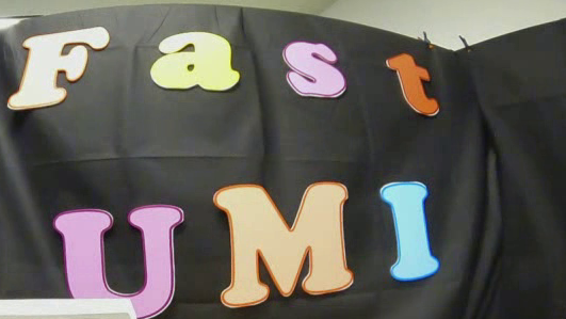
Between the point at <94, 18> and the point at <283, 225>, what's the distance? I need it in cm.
I'd say 87.2 cm.
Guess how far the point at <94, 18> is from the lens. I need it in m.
Maybe 0.858 m.
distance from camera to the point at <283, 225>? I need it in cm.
74.9 cm or so.
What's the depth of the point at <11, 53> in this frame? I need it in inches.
Somewhere near 29.1 in.
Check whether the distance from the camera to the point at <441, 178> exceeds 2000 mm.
Nope
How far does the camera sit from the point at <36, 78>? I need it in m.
The camera is 0.736 m from the point at <36, 78>.
